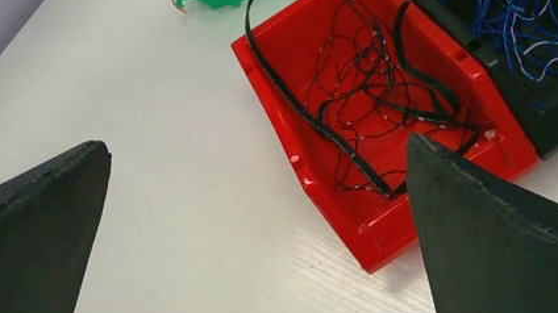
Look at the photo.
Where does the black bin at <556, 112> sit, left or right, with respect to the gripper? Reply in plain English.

right

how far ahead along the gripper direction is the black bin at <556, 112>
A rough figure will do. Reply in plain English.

Estimated 91 millimetres.

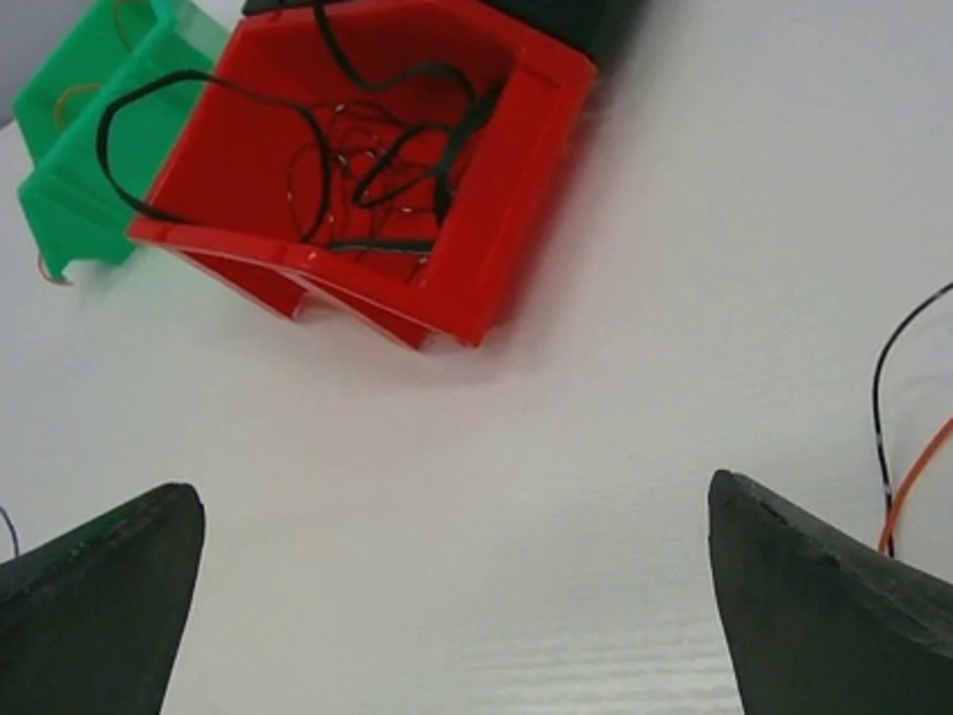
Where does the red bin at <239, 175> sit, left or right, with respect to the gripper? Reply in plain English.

left

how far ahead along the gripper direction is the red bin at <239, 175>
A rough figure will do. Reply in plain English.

Estimated 266 millimetres.

